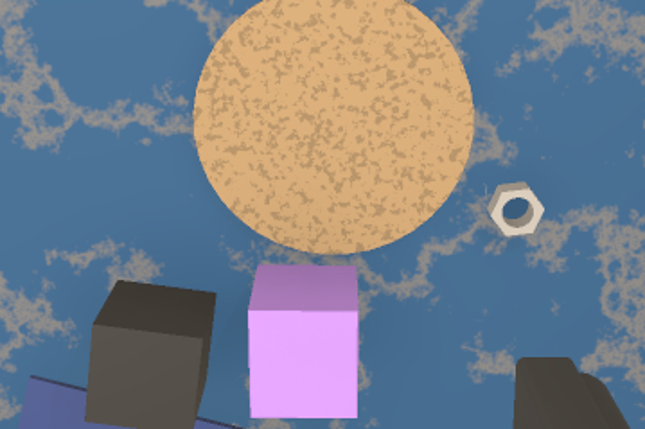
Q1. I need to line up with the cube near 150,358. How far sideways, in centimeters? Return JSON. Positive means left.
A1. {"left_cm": 4.9}

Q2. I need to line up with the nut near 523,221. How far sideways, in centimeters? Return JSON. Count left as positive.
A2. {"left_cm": -7.7}

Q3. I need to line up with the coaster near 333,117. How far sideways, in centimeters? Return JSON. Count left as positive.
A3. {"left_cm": -1.1}

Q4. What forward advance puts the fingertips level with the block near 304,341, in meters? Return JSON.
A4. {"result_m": 0.173}

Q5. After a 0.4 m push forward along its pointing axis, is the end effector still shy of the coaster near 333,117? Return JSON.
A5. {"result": false}

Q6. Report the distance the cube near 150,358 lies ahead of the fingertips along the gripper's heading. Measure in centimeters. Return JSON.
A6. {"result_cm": 17.6}

